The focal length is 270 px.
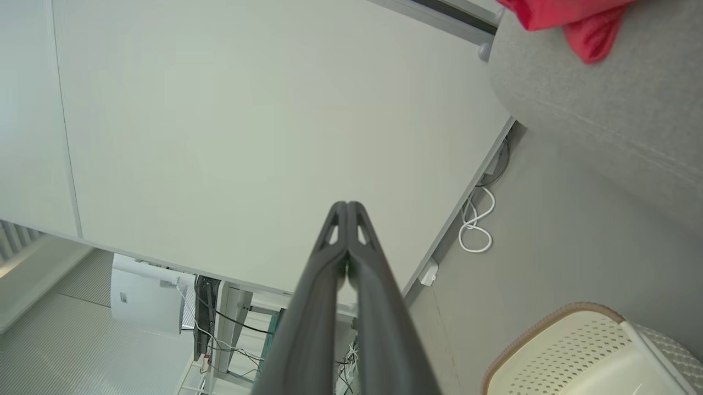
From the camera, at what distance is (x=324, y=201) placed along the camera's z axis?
83.5cm

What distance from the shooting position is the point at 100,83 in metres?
0.658

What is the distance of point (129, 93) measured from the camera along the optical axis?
26.49 inches

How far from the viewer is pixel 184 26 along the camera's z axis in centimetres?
60.1

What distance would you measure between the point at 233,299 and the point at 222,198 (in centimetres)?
69.0

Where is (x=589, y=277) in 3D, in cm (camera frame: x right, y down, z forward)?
(45.1, 15.2, 48.0)

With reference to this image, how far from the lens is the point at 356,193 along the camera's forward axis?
818 mm

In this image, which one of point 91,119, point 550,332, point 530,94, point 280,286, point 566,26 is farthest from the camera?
point 280,286

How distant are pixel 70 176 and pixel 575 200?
4.482ft

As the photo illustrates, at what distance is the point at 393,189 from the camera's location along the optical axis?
0.814 metres

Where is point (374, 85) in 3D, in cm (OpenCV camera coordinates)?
(6.6, -27.6, 66.8)

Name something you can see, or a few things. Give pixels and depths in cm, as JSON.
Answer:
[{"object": "clothing", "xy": [582, 22], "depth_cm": 18.9}]

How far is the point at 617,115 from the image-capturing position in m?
0.184

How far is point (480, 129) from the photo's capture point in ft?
2.374

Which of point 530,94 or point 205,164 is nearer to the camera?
point 530,94

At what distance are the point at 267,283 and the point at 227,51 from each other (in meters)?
0.777

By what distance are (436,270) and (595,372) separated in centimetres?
58.6

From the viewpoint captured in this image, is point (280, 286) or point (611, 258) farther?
point (280, 286)
